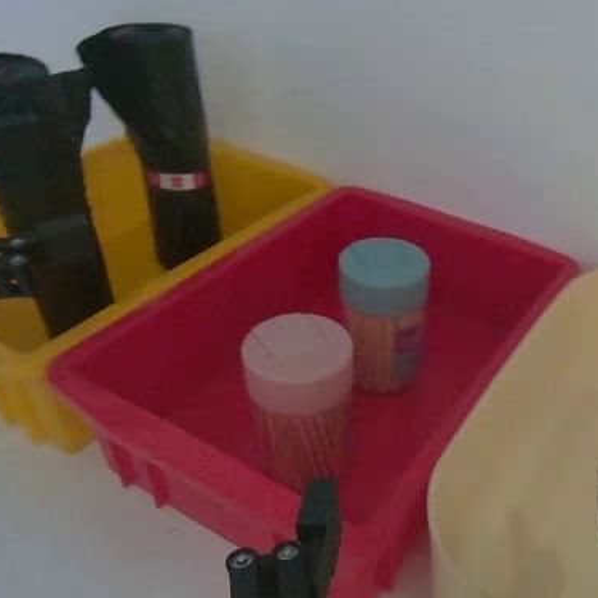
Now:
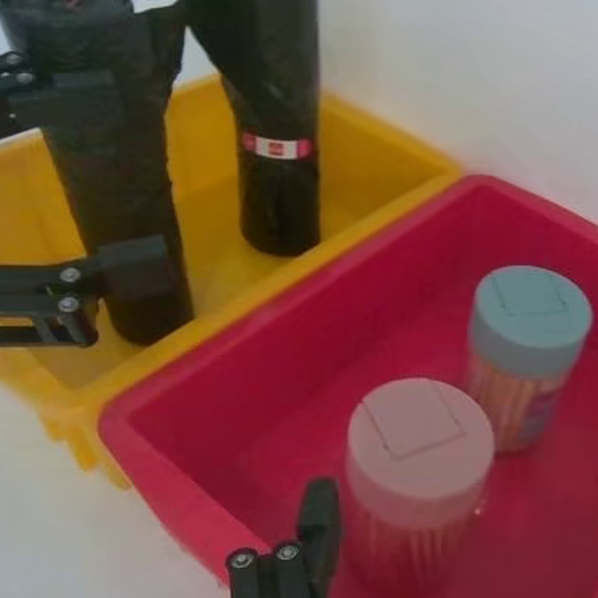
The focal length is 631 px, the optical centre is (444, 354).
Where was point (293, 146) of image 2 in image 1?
[191, 178]
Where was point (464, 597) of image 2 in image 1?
[359, 494]
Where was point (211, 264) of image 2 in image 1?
[132, 286]
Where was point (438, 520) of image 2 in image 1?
[316, 404]
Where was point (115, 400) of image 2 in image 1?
[59, 357]
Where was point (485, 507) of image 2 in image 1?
[373, 431]
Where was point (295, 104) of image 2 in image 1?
[188, 144]
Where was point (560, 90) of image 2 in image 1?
[393, 111]
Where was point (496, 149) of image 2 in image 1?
[356, 165]
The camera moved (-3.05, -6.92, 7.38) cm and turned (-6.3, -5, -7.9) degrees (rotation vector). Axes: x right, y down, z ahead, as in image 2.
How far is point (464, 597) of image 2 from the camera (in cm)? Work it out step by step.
Match in image 1: (359, 494)
Lens distortion: small
With the camera's turn undone = (359, 494) rotated by (6.3, 5, 7.9) degrees = (402, 413)
Shift in y = 413 − 597 = -184 px
Pixels from centre = 413 − 354 = 59 px
Depth = (focal length × move down − pixels from centre × move ahead) ÷ shift = (631 × (-6.92) − 59 × 7.38) ÷ (-184) = (-4366.52 − 435.42) ÷ (-184) = -4801.94 ÷ (-184) = 26.1 cm
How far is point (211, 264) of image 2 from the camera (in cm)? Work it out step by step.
Match in image 1: (132, 286)
Lens distortion: small
With the camera's turn undone = (132, 286) rotated by (6.3, 5, 7.9) degrees = (209, 181)
Shift in y = 181 − 264 = -83 px
Pixels from centre = 181 − 354 = -173 px
Depth = (focal length × move down − pixels from centre × move ahead) ÷ shift = (631 × (-6.92) − (-173) × 7.38) ÷ (-83) = (-4366.52 − (-1276.74)) ÷ (-83) = -3089.78 ÷ (-83) = 37.2 cm
